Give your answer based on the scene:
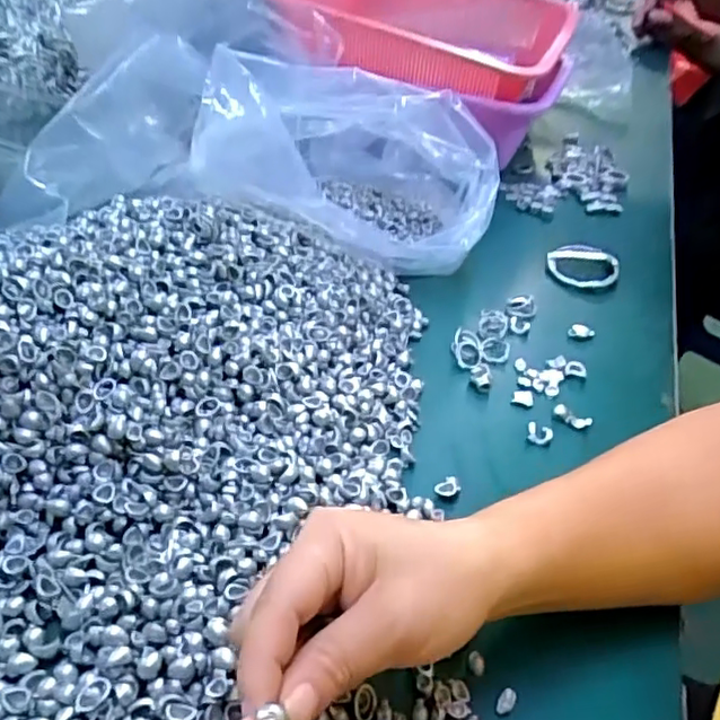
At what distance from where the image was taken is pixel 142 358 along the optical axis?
0.388m

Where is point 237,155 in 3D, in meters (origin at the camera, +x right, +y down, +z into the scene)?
(-0.090, -0.149, 0.516)

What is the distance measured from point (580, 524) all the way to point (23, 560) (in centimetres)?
25.9

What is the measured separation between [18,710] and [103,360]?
187 millimetres

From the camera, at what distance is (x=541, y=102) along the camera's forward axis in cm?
67.3

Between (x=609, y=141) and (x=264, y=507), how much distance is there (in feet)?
2.081

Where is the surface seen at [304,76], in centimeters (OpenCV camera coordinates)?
(-4.1, -20.5, 51.8)

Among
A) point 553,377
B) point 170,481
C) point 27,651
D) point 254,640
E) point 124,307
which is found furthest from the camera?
point 553,377

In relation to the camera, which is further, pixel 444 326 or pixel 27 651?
pixel 444 326

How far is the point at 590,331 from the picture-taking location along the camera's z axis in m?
0.518

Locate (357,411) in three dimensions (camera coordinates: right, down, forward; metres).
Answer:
(-0.002, 0.032, 0.414)

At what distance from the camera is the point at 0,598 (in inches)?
12.04

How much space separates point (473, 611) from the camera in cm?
25.2

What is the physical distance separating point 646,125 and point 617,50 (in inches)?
8.90

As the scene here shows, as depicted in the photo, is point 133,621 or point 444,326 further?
point 444,326

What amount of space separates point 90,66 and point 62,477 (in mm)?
543

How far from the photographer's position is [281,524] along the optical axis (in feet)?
1.133

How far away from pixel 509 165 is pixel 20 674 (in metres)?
0.638

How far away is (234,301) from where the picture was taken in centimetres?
44.9

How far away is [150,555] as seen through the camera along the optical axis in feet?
1.065

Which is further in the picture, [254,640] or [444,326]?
[444,326]

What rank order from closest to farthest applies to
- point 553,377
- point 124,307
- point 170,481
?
point 170,481, point 124,307, point 553,377

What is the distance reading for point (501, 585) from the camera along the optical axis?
262 millimetres
